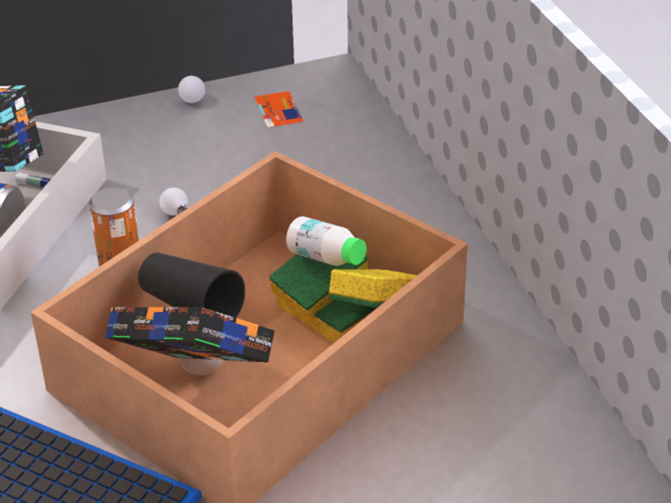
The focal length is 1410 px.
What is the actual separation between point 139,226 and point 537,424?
608 mm

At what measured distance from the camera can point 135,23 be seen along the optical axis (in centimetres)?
243.7

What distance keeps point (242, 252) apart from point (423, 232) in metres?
0.27

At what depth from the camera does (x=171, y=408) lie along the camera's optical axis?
4.715 feet

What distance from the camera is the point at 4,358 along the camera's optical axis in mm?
1661

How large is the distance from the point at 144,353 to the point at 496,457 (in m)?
0.43

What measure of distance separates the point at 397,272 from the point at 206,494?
0.37 m

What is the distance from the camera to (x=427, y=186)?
191.7 cm

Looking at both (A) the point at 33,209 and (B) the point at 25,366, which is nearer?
(B) the point at 25,366

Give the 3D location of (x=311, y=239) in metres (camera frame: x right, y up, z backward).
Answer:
(-0.028, 0.014, -1.639)

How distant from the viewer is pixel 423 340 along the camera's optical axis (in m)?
1.64

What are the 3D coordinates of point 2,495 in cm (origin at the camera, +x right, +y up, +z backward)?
(-34.8, -25.6, -147.0)

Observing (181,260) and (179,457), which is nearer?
(179,457)

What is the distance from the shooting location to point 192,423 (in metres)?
1.42

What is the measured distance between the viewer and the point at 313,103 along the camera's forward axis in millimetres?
2085

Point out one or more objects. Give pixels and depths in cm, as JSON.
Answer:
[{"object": "card", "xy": [278, 109], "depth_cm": 207.2}, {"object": "ball", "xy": [191, 89], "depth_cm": 206.3}]

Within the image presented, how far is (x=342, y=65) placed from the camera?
7.110ft

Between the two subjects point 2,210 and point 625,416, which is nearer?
point 625,416
